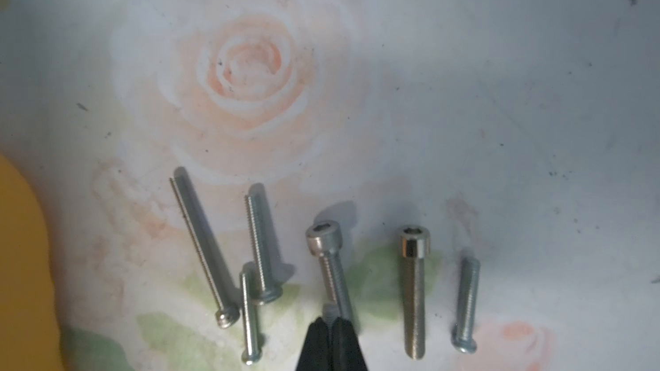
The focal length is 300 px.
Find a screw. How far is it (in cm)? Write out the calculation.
Pixel: (414, 238)
Edges: (414, 225), (414, 359)
Size in the image = 359 - 225 = 134 px
True size: about 5.2 cm
Depth = focal length * true size / size in the image = 300 * 5.2 / 134 = 11.6 cm
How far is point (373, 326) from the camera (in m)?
0.12
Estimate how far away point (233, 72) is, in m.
0.11
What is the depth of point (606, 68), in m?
0.12
